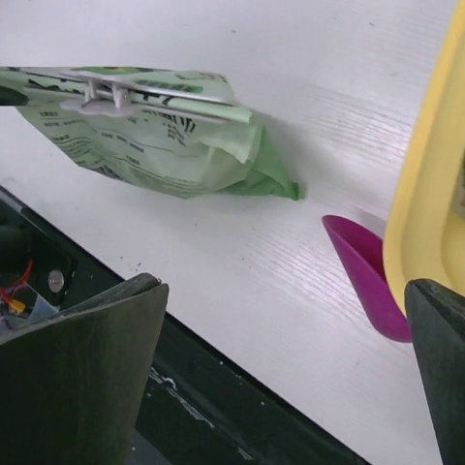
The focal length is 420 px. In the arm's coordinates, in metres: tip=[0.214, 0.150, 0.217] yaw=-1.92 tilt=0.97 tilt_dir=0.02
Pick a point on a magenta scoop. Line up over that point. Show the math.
Magenta scoop: at (358, 244)
Going straight down, the gripper lands at: (382, 261)
Gap right in the picture ≈ -0.031 m
Gap up in the picture ≈ 0.009 m
Picture right, in the arm's axes = (cos(yaw), sin(yaw)) = (cos(-1.92), sin(-1.92)) = (-0.342, -0.940)
Picture up, in the arm's axes = (-sin(yaw), cos(yaw)) = (0.940, -0.342)
Move = gap right × picture right + gap up × picture up = -0.031 × (-0.342, -0.940) + 0.009 × (0.940, -0.342) = (0.019, 0.026) m
Target = tip + move = (0.214, 0.150) + (0.019, 0.026) = (0.233, 0.176) m
Length of the move = √(0.019² + 0.026²) = 0.032 m
Lined up before the move (within 0.02 m)? 0.032 ≥ 0.02, so no
